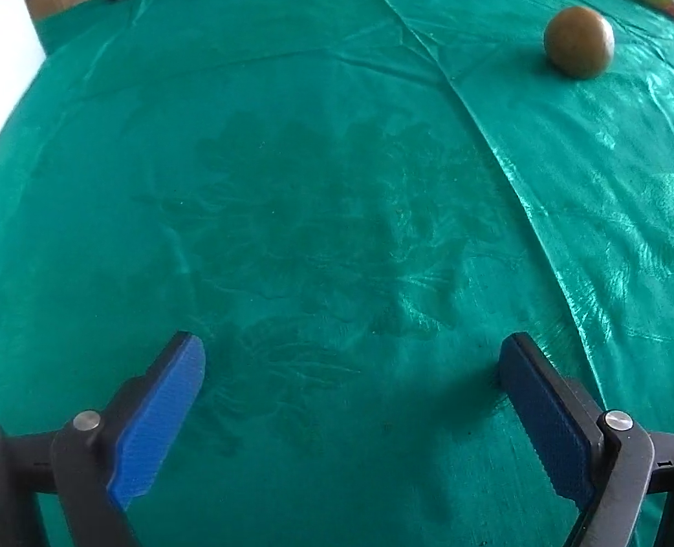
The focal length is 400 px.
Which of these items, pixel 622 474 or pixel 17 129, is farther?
pixel 17 129

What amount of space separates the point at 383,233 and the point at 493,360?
60 millimetres

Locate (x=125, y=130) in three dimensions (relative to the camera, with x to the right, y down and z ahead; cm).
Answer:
(-11.7, -7.5, 18.8)

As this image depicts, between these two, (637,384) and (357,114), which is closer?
(637,384)

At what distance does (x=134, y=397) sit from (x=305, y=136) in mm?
134

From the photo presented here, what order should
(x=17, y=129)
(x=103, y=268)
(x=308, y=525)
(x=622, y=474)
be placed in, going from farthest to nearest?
(x=17, y=129) > (x=103, y=268) > (x=308, y=525) > (x=622, y=474)

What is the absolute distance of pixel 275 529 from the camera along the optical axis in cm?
9.5

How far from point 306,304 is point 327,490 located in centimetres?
6.0

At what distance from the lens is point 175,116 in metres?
0.190

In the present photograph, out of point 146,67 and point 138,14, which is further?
point 138,14

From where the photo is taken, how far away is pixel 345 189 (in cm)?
15.6

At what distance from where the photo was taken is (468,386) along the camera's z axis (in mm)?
114

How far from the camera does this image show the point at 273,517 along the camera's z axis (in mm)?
97

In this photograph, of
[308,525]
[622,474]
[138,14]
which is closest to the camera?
[622,474]

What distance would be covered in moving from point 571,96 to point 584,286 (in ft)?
0.436

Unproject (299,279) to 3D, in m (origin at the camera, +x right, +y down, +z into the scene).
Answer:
(-0.013, 0.002, 0.136)

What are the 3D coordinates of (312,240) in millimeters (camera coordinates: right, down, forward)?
(-9, -12, 144)

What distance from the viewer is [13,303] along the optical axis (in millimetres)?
134

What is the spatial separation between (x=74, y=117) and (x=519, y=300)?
0.265m

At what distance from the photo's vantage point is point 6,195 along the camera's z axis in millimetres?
169

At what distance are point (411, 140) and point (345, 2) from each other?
18.1 cm

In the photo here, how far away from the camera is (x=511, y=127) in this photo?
173 mm

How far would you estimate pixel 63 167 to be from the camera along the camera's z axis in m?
0.176
